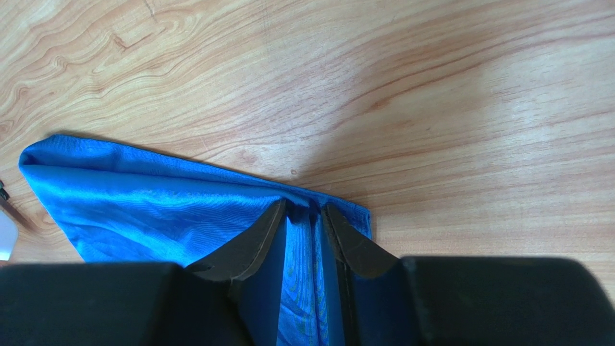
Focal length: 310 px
* **the blue napkin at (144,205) L-R distance from jaws:** Left: 0.100 m
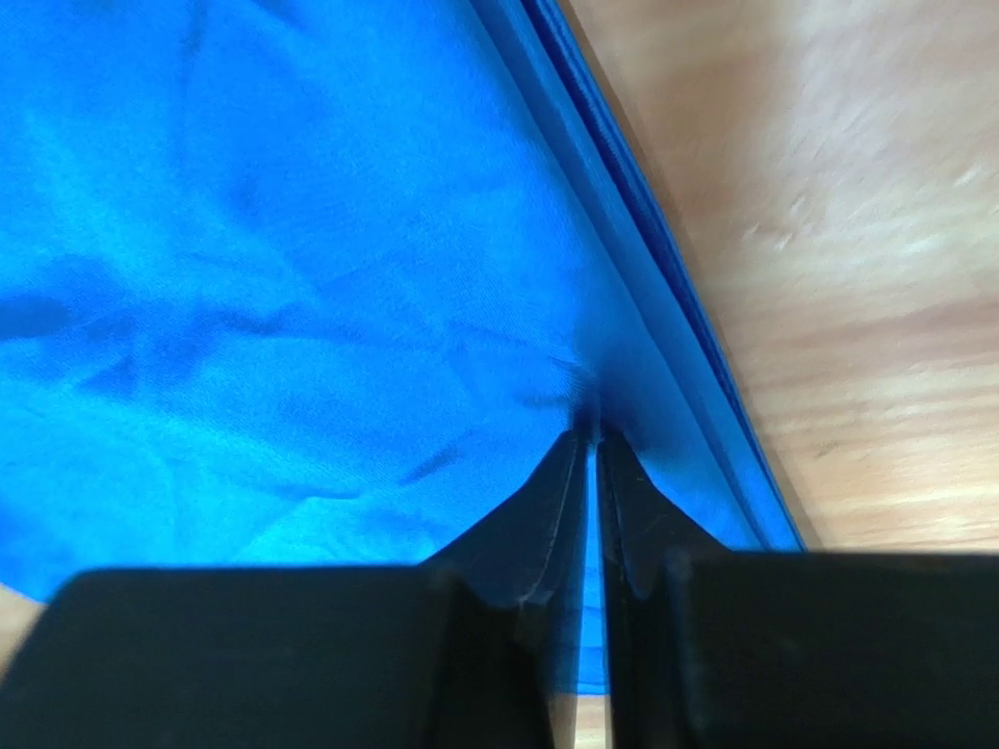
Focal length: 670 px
* **the cloth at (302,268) L-R distance from jaws:** Left: 0.057 m
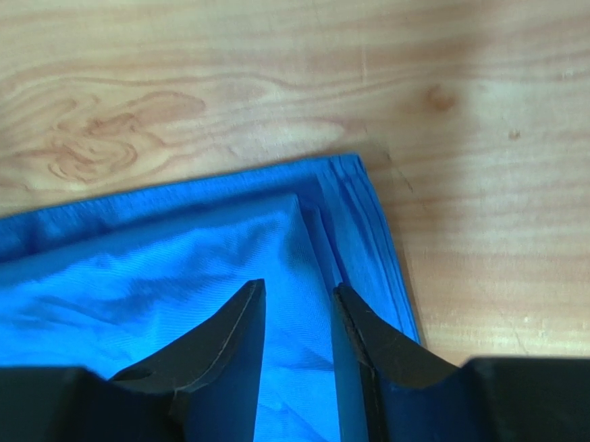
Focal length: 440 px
* **the blue napkin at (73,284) L-R distance from jaws:** Left: 0.103 m
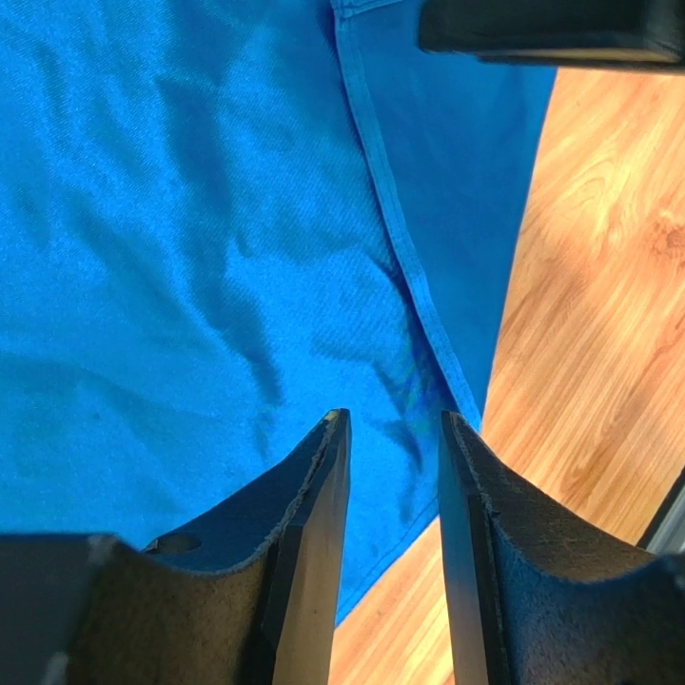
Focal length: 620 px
* **the cloth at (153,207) L-R distance from jaws:** Left: 0.077 m
